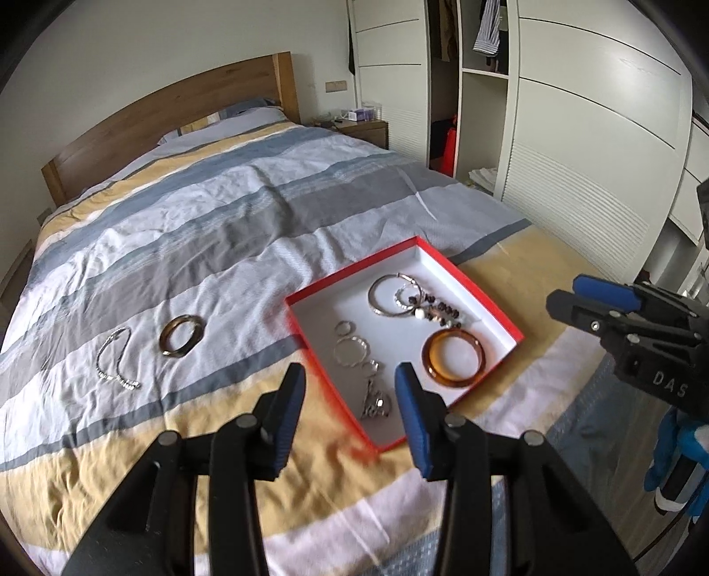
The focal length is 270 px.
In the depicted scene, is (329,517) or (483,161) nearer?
(329,517)

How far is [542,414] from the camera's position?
21.8cm

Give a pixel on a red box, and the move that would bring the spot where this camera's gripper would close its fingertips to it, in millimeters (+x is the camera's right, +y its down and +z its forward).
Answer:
[487,306], offset (165, -25, 170)

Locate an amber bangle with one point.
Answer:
(453, 358)

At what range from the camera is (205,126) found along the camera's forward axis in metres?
1.165

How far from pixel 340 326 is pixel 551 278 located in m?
0.336

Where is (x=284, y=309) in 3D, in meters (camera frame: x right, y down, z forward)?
(-0.086, 0.014, 0.344)

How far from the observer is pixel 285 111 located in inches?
56.86

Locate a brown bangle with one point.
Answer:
[181, 336]

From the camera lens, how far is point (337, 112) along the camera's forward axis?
168.0 centimetres

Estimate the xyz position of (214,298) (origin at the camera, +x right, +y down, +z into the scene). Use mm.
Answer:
(-206, 0, 374)

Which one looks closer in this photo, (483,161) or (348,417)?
(348,417)

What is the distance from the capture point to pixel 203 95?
113.1 cm

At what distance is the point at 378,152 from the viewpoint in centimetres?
72.4

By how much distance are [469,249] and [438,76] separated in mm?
1368

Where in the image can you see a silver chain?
(113, 359)

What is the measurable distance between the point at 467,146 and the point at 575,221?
764 mm

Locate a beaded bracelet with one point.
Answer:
(436, 310)

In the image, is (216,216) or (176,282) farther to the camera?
(216,216)

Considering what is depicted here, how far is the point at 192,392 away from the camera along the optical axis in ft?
0.901

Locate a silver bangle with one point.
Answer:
[389, 295]

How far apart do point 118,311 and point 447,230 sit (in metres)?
0.619

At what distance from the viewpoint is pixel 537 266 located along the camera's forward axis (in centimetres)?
36.1
